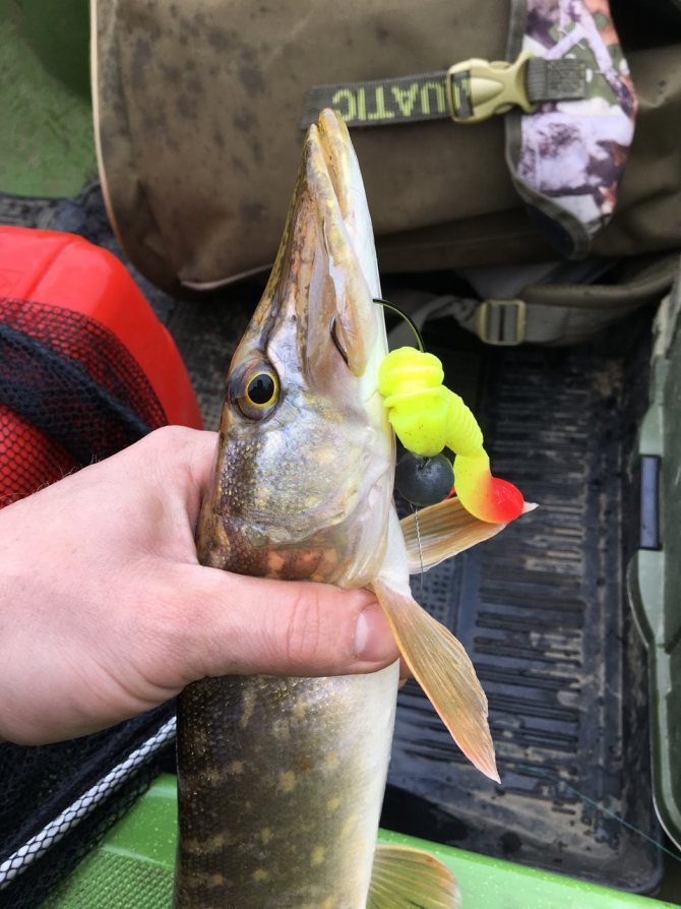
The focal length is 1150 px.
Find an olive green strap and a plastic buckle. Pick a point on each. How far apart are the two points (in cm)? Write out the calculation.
Olive green strap: at (449, 92), depth ≈ 79.2 cm
Plastic buckle: at (487, 88), depth ≈ 78.4 cm
Gap in the image plane ≈ 2.5 cm
Depth gap = 79.2 - 78.4 = 0.8 cm
Distance = √(gap in the image plane² + depth gap²) = √(2.5² + 0.8²) = 2.6 cm
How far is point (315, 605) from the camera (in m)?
0.562
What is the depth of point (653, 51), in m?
0.805
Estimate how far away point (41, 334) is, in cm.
70.9
